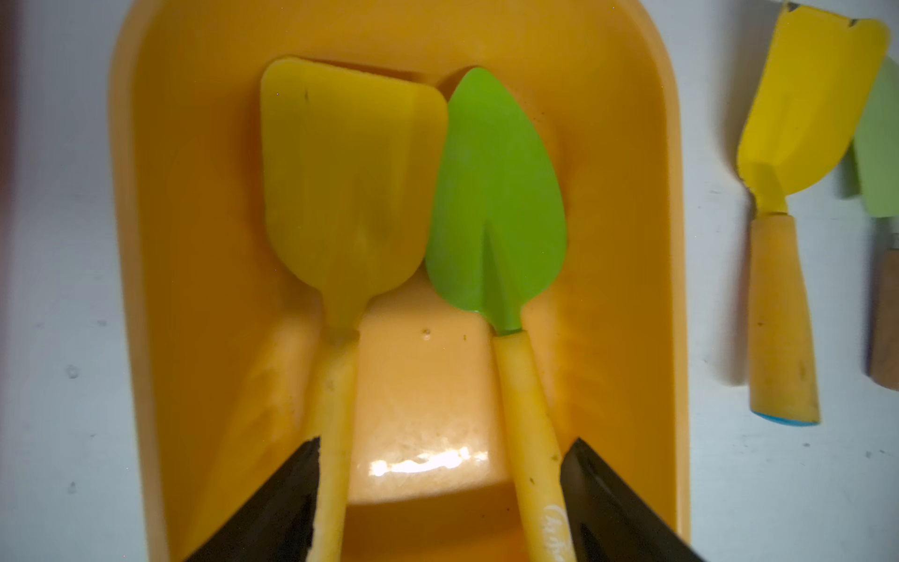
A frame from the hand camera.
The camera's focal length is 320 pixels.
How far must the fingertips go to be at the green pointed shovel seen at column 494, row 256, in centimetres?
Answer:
About 8.1 centimetres.
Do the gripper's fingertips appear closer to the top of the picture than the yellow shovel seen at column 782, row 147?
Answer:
No.
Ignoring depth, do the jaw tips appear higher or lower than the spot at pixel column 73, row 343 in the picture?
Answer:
Lower.
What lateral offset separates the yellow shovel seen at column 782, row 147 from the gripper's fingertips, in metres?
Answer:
0.186 metres to the right.
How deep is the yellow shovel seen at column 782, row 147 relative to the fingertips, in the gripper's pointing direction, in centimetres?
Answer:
About 12.1 centimetres.
